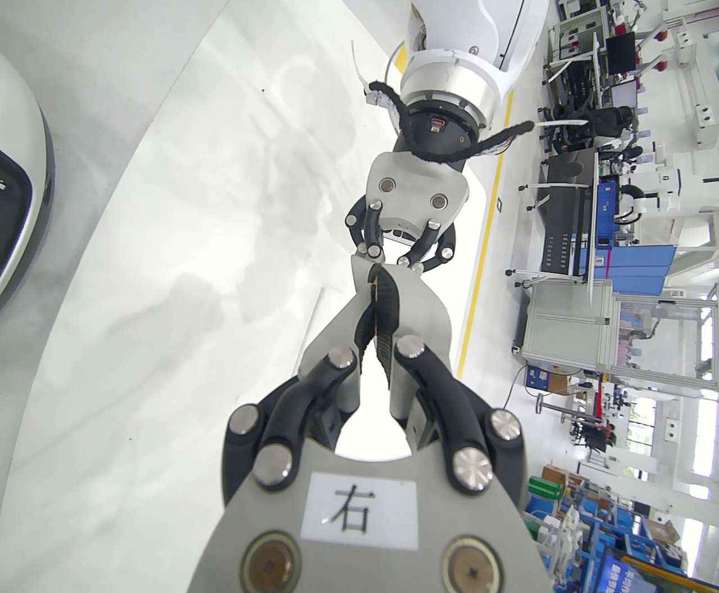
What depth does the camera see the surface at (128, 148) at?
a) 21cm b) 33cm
a) 21cm
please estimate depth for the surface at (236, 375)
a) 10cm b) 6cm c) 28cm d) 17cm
c) 28cm
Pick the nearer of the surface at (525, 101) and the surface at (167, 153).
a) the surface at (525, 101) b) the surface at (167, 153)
b) the surface at (167, 153)
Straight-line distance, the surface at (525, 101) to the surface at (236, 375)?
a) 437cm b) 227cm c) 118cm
a) 437cm
